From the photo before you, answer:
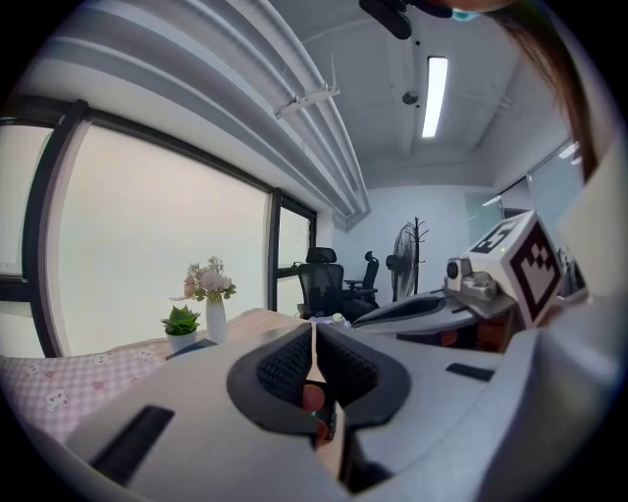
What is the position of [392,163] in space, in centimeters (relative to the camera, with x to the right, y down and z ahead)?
(177.7, -195.7, 279.3)

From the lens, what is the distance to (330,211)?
2236 mm

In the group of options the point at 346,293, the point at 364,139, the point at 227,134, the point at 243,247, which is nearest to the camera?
the point at 227,134

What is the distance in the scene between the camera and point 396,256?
1446 millimetres

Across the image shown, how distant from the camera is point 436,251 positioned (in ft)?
7.701

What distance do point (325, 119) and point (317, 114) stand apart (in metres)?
0.065

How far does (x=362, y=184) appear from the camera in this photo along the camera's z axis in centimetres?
177.8

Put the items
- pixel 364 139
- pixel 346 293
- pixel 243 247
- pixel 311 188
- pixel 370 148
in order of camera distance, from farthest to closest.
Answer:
1. pixel 370 148
2. pixel 364 139
3. pixel 346 293
4. pixel 311 188
5. pixel 243 247

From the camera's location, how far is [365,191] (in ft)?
6.503

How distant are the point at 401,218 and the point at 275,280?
2654 millimetres

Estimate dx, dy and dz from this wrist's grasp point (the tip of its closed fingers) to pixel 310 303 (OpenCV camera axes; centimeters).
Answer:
(-3.7, 48.1, 133.1)

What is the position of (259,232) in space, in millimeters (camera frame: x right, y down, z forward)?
(-533, -176, 1410)

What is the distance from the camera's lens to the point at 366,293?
1.568m

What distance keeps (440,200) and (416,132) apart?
141.8cm

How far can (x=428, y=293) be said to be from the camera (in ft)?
0.471

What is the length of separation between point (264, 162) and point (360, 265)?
2.563m

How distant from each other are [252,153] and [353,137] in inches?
98.90

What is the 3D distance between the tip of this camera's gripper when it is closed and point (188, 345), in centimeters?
50.5

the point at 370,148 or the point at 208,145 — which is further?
the point at 370,148

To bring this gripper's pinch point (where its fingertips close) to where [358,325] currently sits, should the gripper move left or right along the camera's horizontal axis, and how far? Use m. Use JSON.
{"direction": "right", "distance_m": 0.035}

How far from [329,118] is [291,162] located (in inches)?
22.34

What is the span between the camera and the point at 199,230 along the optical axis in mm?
880

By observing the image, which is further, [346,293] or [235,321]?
[346,293]

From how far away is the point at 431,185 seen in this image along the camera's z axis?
95.68 inches

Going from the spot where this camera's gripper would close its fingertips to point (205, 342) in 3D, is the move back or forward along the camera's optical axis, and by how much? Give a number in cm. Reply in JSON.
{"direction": "forward", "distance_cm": 25.1}

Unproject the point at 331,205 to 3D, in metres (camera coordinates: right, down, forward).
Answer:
(0.271, -0.692, 2.194)

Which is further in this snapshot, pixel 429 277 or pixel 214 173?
pixel 429 277
